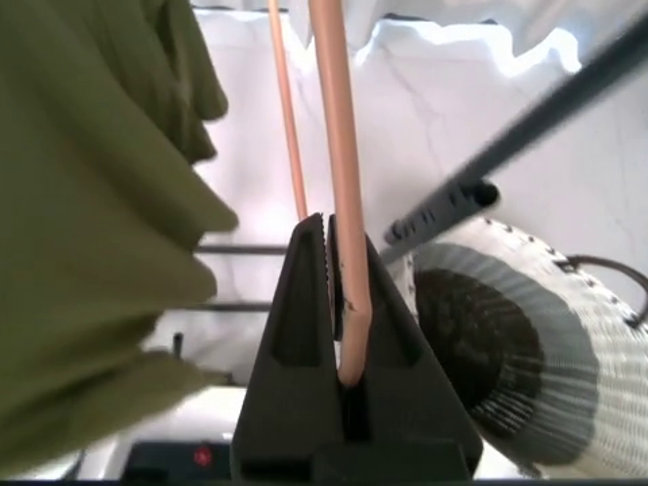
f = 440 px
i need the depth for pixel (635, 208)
Pixel (635, 208) sits 126.5 centimetres from the camera.
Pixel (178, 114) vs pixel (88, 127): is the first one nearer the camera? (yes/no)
no
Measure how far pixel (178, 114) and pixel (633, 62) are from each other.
From pixel (178, 114) to pixel (633, 62) it is 42.2 centimetres.
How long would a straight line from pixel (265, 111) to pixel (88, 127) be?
The estimated distance from pixel (88, 127) to pixel (265, 111) is 95.2 centimetres.
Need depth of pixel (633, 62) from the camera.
Measured from the camera, pixel (633, 62) is 21.5 centimetres away.
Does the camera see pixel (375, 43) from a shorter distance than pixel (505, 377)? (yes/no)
no
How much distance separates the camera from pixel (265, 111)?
Along the camera's viewing axis, pixel (265, 111) is 119.1 centimetres out.
